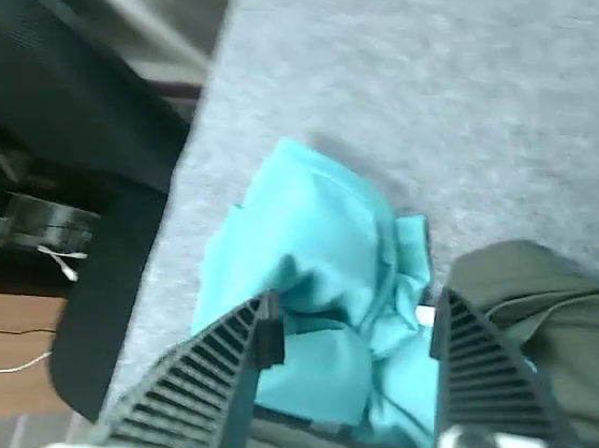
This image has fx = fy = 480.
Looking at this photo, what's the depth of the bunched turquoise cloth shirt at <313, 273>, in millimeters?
From where the picture was taken, the bunched turquoise cloth shirt at <313, 273> is about 240mm away.
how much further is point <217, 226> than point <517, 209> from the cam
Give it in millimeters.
The distance from the camera to point <217, 226> exceeds that to point <517, 209> by 108mm.
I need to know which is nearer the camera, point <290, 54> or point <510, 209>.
When point <290, 54> and point <510, 209> are compared by distance to the camera, the closer is point <510, 209>.
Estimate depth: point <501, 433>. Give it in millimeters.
From the lens, point <501, 433> is about 79mm away.
